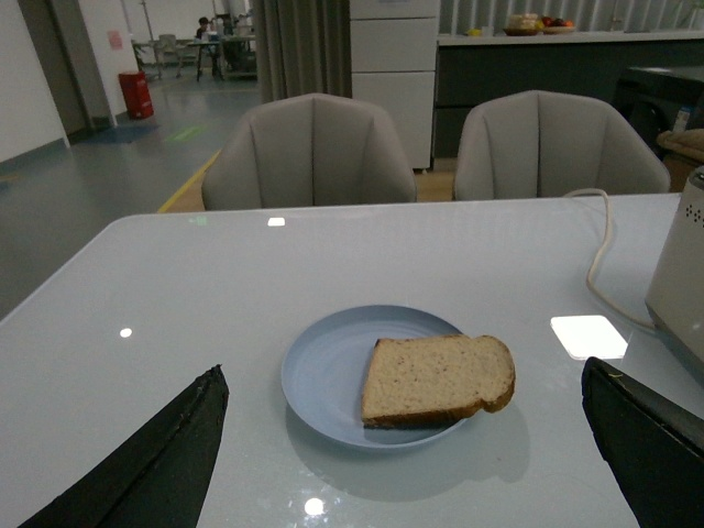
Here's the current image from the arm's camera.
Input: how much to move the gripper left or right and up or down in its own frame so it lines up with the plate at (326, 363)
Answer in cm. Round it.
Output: Shift 4 cm left and 25 cm down.
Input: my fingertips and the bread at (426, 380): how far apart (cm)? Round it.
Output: 32 cm away.
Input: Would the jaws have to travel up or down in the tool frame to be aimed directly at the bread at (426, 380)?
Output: Move down.
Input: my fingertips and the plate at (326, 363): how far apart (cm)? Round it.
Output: 38 cm away.
